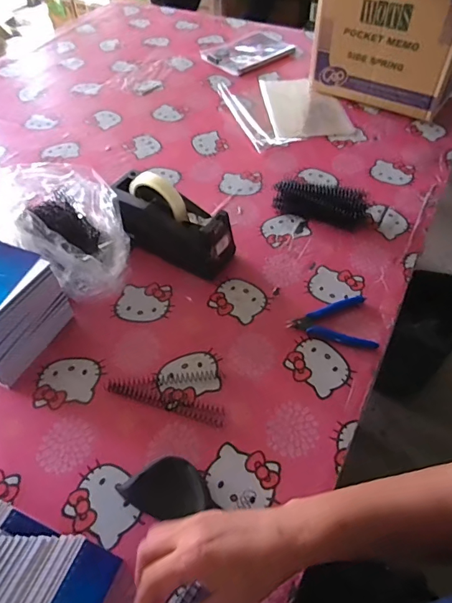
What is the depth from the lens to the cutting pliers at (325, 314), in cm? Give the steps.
Edge pixels: (289, 326), (378, 347)
Actual size parallel to the image plane: about 13.1 cm
Size in pixels = sqrt((378 - 289)^2 + (347 - 326)^2) = 91 px
Focal length: about 420 px
Depth = focal length * actual size / size in pixels = 420 * 13.1 / 91 = 60.5 cm
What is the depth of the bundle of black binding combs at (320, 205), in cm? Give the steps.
Edge pixels: (276, 193), (367, 213)
Actual size parallel to the image plane: about 16.4 cm
Size in pixels = sqrt((367 - 276)^2 + (213 - 193)^2) = 93 px
Depth = focal length * actual size / size in pixels = 420 * 16.4 / 93 = 74.1 cm
